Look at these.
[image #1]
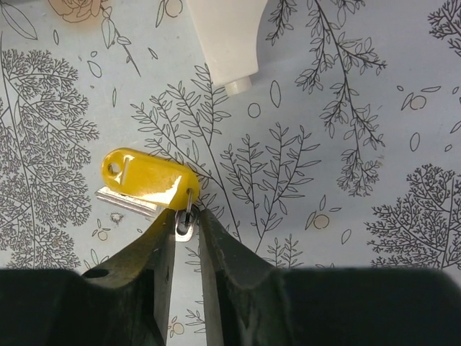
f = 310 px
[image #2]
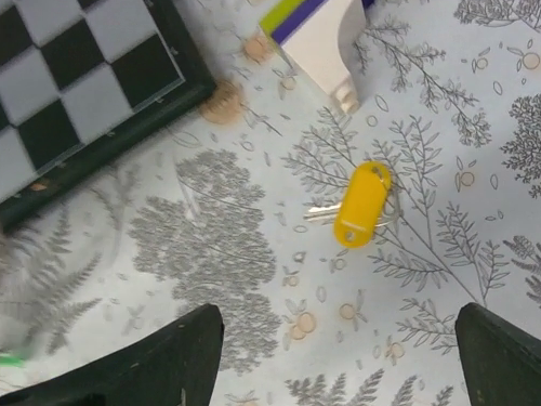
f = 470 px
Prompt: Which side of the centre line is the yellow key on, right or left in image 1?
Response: left

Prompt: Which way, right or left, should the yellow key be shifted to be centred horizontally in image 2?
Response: left

